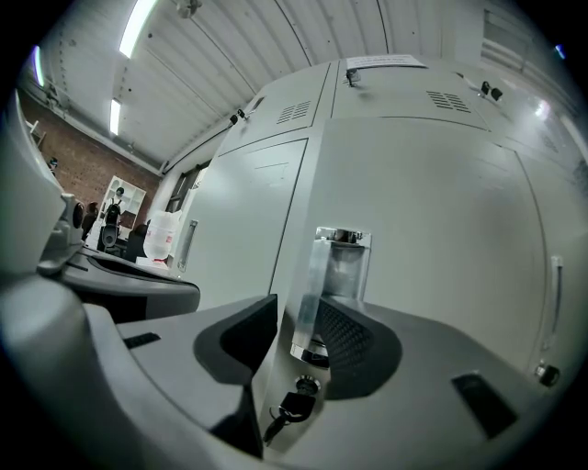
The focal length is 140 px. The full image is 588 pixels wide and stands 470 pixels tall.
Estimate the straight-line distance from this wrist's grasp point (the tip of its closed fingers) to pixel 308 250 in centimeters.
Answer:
5.4

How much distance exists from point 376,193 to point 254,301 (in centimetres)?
14.8

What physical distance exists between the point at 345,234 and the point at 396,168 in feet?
0.30

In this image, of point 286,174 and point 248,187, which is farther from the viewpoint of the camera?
point 248,187

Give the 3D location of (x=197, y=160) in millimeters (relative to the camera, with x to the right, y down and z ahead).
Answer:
(-2158, -1567, 2489)

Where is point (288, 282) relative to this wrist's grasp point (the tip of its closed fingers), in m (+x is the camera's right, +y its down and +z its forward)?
(0.000, 0.000, 0.031)

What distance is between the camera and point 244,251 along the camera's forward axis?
175 millimetres

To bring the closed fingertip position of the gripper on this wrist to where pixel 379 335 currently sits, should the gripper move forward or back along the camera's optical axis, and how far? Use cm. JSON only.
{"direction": "back", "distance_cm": 5.8}

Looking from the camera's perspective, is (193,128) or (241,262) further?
(193,128)

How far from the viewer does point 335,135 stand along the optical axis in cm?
17.1

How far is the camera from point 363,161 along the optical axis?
142 millimetres

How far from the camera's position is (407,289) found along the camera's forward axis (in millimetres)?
92

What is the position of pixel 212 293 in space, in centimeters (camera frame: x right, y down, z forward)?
(-12.5, 9.3, 18.0)

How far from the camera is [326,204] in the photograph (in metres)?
0.15

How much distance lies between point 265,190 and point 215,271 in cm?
14.3

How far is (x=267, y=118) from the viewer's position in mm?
275

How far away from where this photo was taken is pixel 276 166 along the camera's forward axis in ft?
0.65

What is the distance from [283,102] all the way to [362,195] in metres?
0.34

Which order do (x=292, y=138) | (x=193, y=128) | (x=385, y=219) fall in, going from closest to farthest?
(x=385, y=219) < (x=292, y=138) < (x=193, y=128)

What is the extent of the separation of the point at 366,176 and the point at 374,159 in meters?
0.03

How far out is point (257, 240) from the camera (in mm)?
171

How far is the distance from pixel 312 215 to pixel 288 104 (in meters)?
0.31

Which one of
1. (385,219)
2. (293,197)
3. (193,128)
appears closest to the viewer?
(385,219)

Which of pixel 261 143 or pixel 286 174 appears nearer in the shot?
pixel 286 174

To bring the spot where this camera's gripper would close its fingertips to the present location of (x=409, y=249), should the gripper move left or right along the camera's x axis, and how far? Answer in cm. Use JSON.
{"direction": "right", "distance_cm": 10.5}

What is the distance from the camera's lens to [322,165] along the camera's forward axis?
0.16m

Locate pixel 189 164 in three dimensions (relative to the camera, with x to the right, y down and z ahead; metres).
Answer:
(-2.570, -1.609, 2.686)
